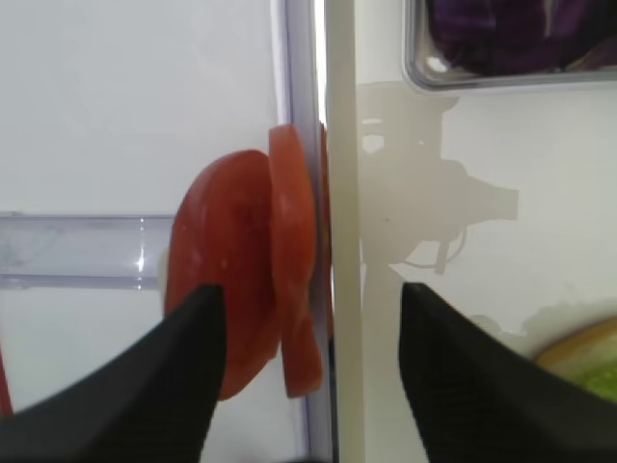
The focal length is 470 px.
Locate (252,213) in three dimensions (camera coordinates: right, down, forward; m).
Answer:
(-0.019, 0.001, 0.154)

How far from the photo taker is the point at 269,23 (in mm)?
185

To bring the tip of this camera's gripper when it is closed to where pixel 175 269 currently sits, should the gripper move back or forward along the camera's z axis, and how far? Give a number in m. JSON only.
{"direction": "forward", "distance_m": 0.019}

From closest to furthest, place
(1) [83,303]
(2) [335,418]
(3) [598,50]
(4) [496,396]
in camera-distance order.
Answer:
(4) [496,396] < (3) [598,50] < (2) [335,418] < (1) [83,303]

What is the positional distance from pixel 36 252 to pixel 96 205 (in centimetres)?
4.2

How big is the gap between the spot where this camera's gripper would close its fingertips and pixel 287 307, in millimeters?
21

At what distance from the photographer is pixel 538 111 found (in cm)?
17.1

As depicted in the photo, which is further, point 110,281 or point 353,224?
point 110,281

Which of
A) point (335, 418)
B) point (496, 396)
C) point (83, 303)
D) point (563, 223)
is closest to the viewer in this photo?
point (496, 396)

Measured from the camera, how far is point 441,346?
89 mm

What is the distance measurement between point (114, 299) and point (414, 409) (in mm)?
165

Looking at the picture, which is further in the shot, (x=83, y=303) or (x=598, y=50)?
(x=83, y=303)

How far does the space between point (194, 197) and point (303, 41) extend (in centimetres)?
8.1

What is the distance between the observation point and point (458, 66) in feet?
0.554

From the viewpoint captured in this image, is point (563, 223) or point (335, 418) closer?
point (563, 223)

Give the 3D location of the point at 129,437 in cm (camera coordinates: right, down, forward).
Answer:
(-2.3, 2.9, 6.1)

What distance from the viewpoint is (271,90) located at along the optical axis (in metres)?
0.190

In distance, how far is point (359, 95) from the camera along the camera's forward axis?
0.182 meters

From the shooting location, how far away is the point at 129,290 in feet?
0.729

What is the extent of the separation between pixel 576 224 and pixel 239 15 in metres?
0.151

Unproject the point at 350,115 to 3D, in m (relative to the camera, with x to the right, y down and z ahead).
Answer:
(0.016, -0.037, 0.184)

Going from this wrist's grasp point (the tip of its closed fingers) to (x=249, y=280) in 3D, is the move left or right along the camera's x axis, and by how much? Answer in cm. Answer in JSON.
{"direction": "left", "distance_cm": 2.1}

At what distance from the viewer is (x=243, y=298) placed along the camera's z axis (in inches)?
6.11

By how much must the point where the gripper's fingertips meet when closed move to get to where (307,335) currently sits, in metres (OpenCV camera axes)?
(-0.002, 0.011, 0.024)

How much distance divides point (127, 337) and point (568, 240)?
0.197 metres

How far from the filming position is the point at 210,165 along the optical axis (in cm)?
15.0

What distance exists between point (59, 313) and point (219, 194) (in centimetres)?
14.3
